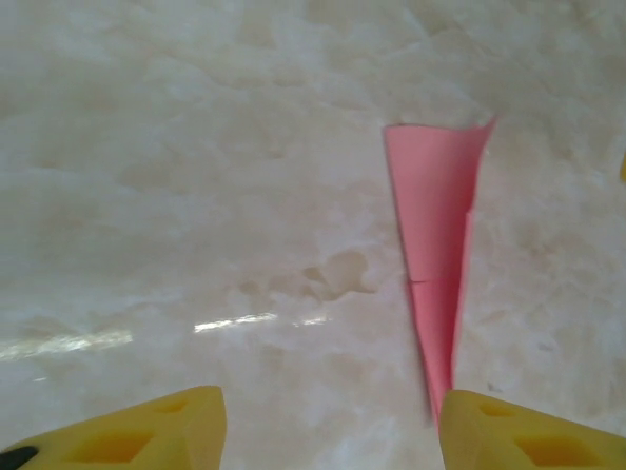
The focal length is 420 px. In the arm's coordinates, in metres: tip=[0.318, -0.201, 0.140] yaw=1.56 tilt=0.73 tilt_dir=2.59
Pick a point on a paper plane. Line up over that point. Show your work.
Paper plane: at (434, 254)
Where the gripper would land: (227, 360)
Error right in the picture ≈ 0.127 m
Error up in the picture ≈ 0.062 m
Picture right, in the arm's axes = (cos(yaw), sin(yaw)) = (cos(1.56), sin(1.56)) = (0.011, 1.000)
Picture up, in the arm's axes = (-sin(yaw), cos(yaw)) = (-1.000, 0.011)
Move = error right × picture right + error up × picture up = 0.127 × (0.011, 1.000) + 0.062 × (-1.000, 0.011) = (-0.061, 0.128) m
New position = tip + move = (0.318, -0.201) + (-0.061, 0.128) = (0.257, -0.073) m
Distance to move = √((-0.061)² + 0.128²) = 0.142 m
Already lined up (within 0.02 m)? 0.142 ≥ 0.02, so no
